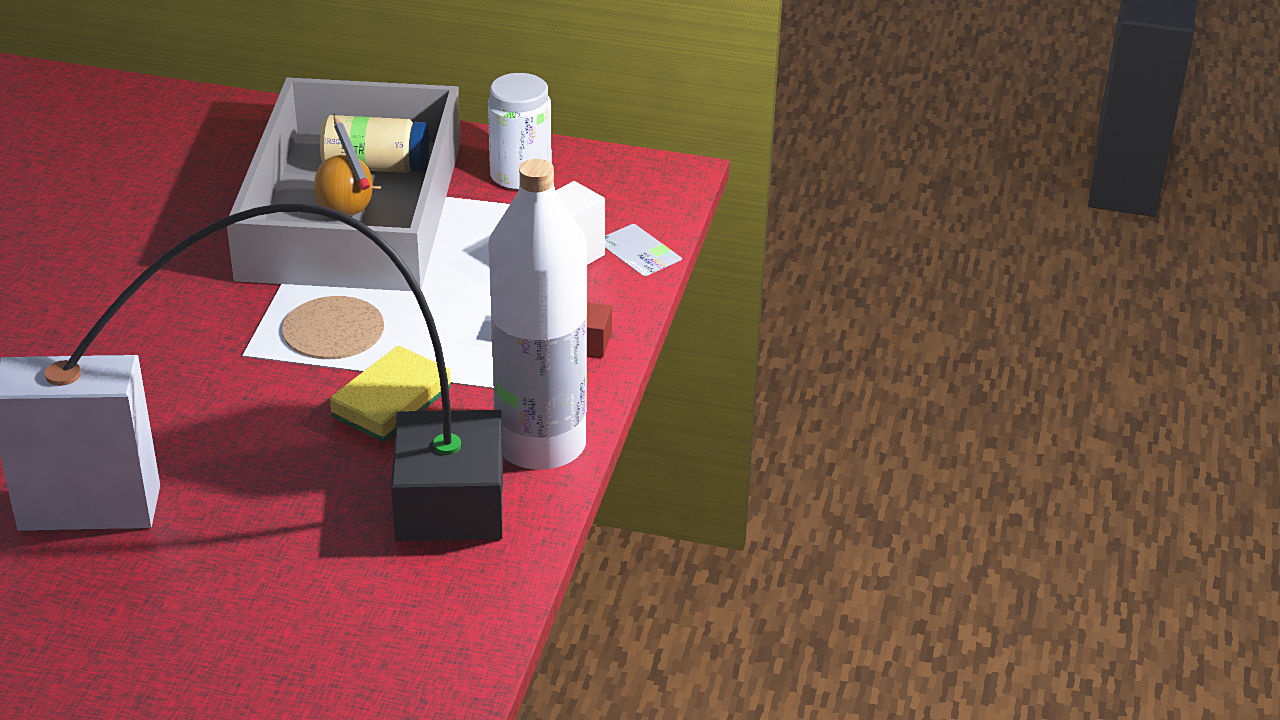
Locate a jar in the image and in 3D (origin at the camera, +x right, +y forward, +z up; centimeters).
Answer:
[380,142], at (-29.2, 228.5, 24.5)

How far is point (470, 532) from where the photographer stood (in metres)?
1.846

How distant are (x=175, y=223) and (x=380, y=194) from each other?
8.98 inches

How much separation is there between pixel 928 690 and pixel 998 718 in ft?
0.342

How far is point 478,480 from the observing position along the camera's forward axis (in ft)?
5.954

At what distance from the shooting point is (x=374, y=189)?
2298 millimetres

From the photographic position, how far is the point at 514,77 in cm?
227.7

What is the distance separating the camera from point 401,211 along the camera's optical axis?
2.264m

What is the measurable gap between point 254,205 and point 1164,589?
5.023 feet

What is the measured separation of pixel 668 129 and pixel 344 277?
0.642 metres

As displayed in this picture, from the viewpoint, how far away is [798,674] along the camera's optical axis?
2.861 meters

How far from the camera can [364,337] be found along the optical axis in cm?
207.9

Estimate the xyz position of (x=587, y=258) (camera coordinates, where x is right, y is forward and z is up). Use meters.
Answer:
(-0.057, 2.188, 0.109)

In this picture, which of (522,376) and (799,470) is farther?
(799,470)

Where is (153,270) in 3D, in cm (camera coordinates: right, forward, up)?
(-42.7, 178.1, 7.8)

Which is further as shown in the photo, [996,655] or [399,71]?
[996,655]

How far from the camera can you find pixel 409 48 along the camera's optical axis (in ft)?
8.735

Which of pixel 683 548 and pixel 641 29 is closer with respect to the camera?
pixel 641 29

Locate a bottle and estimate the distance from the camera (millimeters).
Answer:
(539, 324), 1826 millimeters
